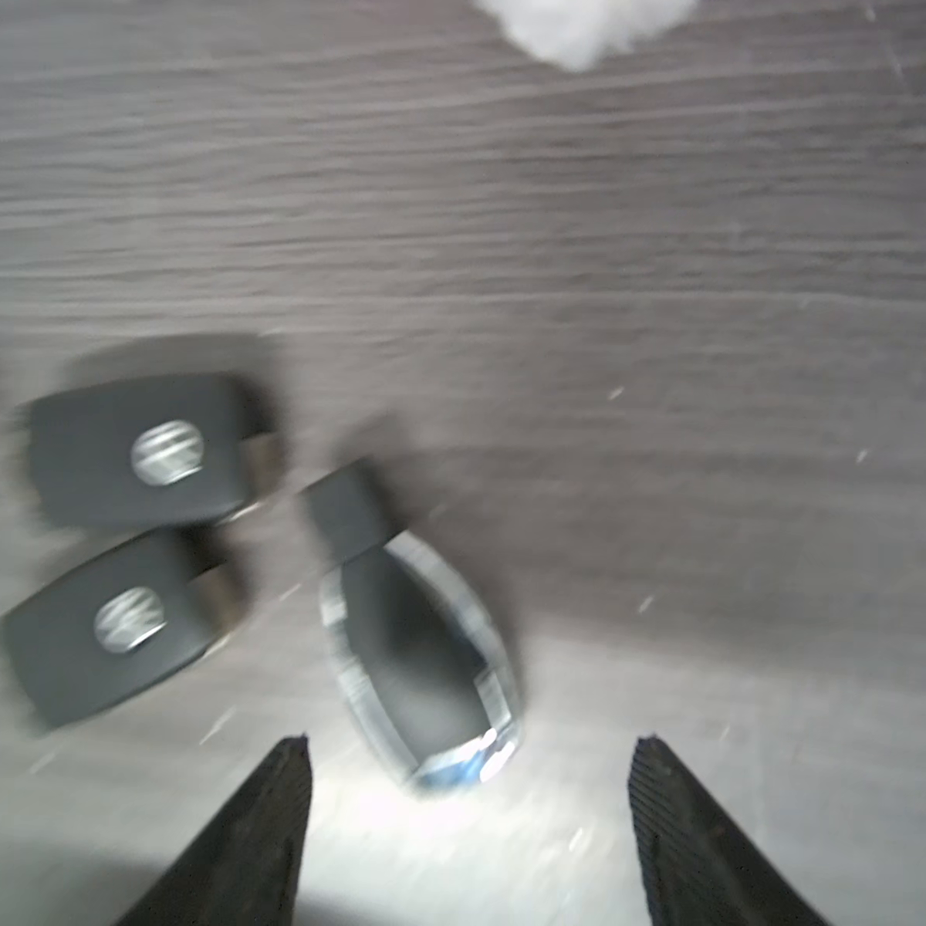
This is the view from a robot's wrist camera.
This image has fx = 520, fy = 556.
Could you tell me the width of the chrome-edged car key? Answer: Around 0.035 metres across.
Estimate the actual length of the chrome-edged car key. Answer: Looks like 0.073 metres.
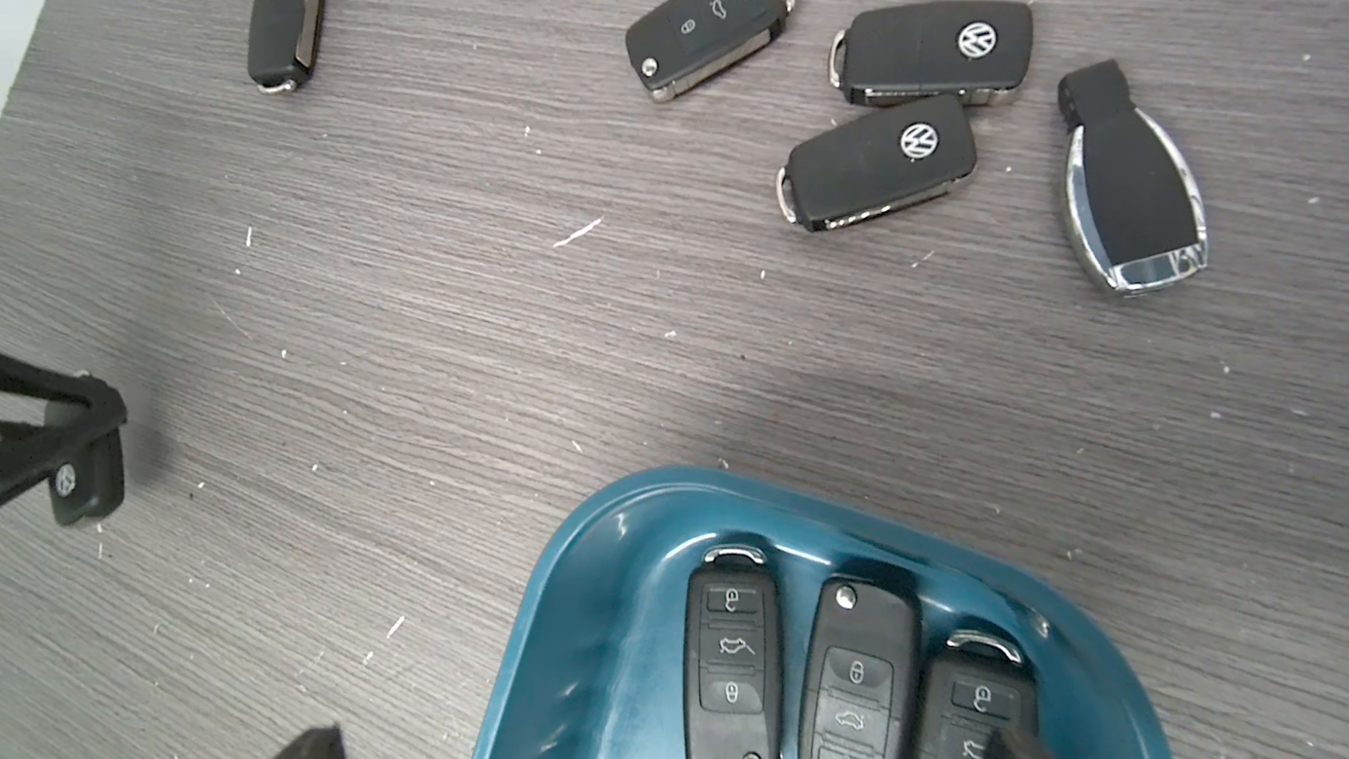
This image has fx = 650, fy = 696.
Estimate the actual length of the chrome-edged fob. Answer: Looks like 0.074 metres.
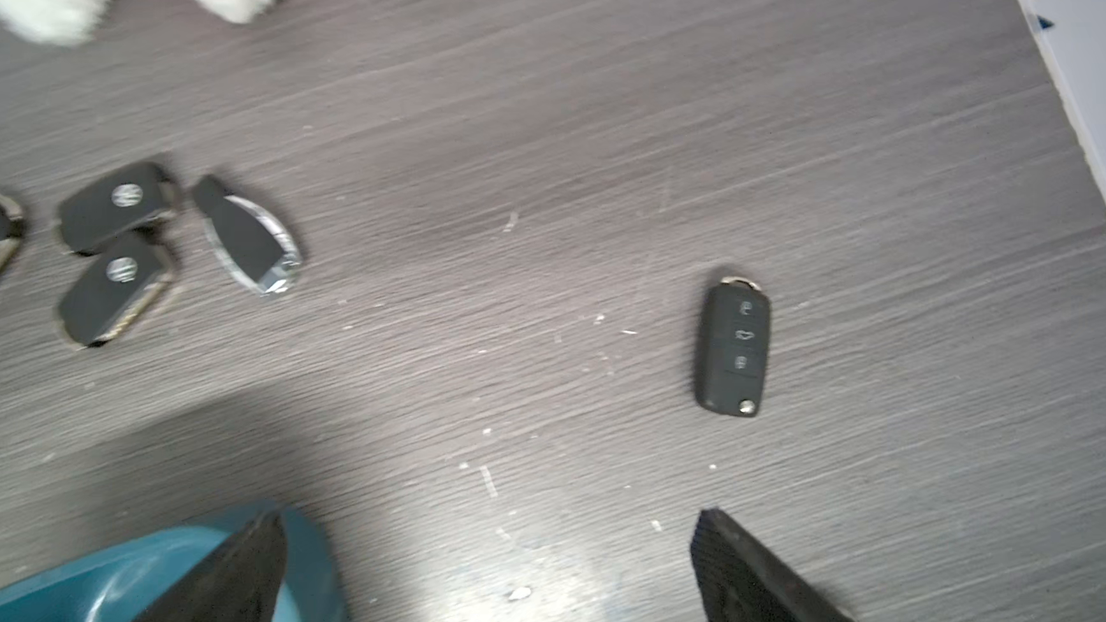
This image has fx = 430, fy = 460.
Estimate the actual length of the lone key. Answer: Looks like 0.070 metres.
